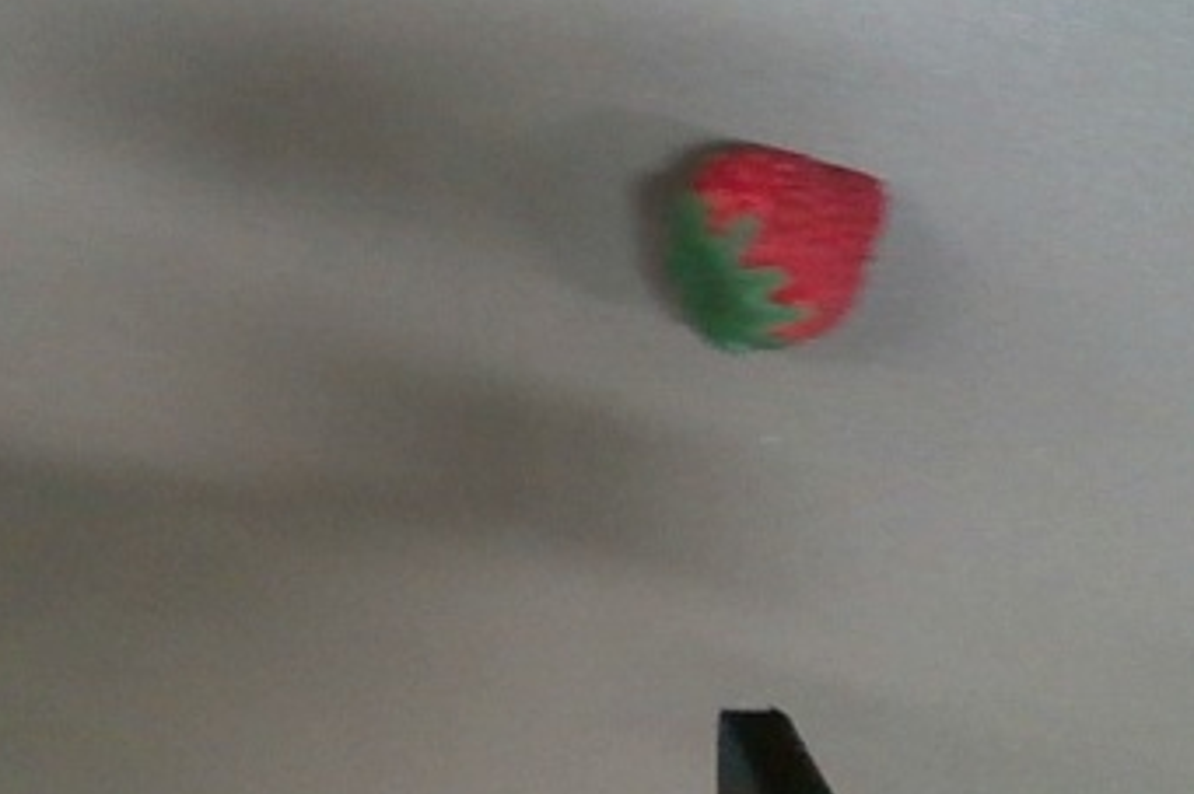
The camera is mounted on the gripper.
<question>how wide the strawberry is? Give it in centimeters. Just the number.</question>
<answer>3.1</answer>
